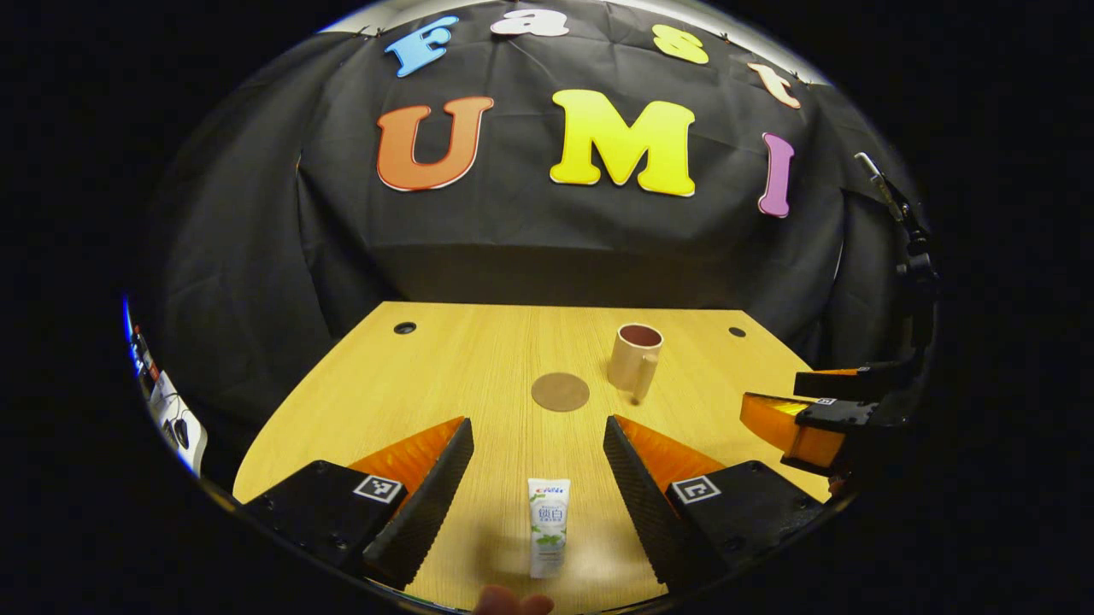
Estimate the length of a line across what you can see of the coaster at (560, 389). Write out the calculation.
Physical size: about 8.3 cm
Edges: (531, 392), (588, 392)
Size in the image = 588 - 531 = 57 px
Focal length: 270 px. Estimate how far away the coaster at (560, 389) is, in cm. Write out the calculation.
Depth = focal length * physical size / size in the image = 270 * 8.3 / 57 = 39.3 cm
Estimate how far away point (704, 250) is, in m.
0.57
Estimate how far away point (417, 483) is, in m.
0.07
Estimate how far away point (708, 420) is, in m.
0.32
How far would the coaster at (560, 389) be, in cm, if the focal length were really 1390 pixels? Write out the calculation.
Depth = focal length * physical size / size in the image = 1390 * 8.3 / 57 = 202.4 cm
